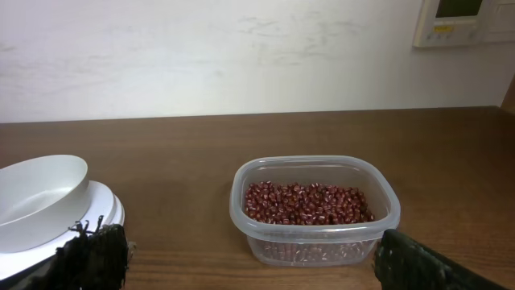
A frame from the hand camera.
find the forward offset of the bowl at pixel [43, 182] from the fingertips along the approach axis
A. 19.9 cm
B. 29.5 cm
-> A
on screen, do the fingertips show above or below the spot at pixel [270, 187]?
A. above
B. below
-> B
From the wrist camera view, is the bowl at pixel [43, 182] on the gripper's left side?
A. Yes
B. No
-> A
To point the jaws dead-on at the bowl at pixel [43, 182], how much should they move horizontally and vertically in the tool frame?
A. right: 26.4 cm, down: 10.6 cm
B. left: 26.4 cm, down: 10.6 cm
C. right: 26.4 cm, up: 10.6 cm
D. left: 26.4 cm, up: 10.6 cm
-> B
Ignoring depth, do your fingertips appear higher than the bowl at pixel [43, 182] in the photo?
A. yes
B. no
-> B
